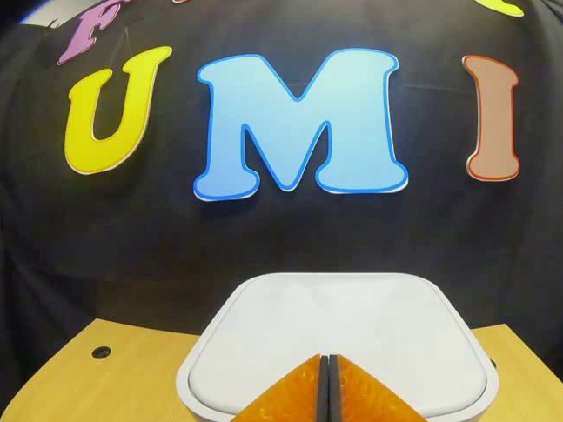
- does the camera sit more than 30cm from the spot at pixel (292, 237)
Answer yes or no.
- Yes
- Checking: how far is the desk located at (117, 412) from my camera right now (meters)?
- 0.295m
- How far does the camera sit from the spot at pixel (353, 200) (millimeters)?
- 423mm
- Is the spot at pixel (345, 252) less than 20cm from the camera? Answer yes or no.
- No
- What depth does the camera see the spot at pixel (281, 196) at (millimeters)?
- 433mm
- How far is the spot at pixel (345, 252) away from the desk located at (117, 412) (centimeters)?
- 50.5cm
